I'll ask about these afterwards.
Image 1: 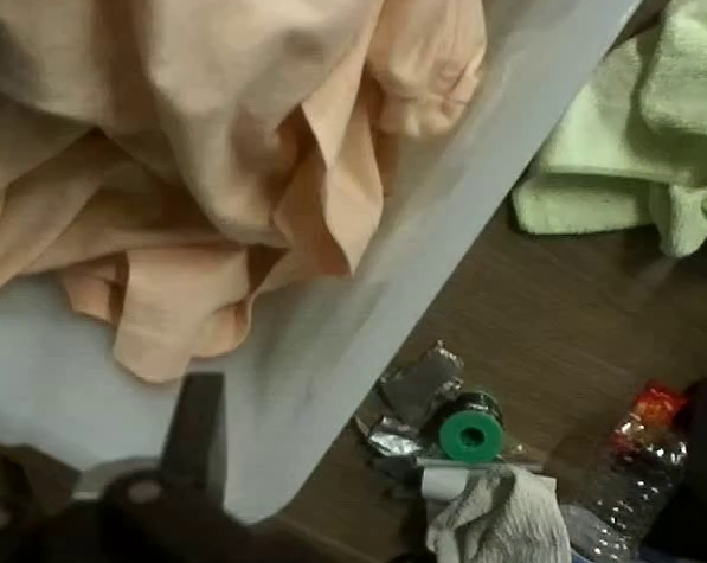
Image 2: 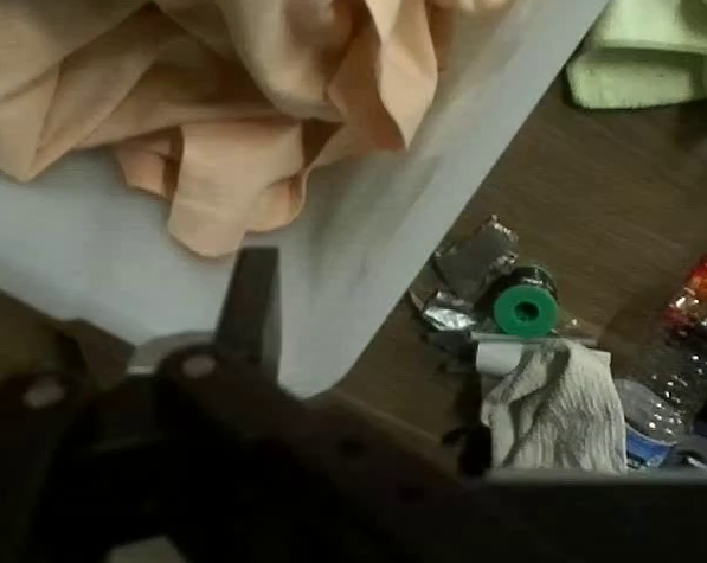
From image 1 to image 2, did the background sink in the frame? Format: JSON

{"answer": "no"}

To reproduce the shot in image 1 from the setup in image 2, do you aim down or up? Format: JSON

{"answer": "up"}

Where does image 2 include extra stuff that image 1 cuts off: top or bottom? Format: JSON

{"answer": "bottom"}

